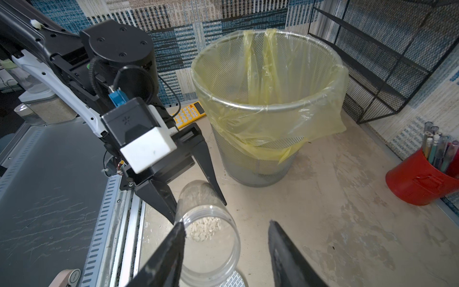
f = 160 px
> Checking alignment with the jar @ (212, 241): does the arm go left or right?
left
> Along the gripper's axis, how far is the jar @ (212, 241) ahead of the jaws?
about 0.6in
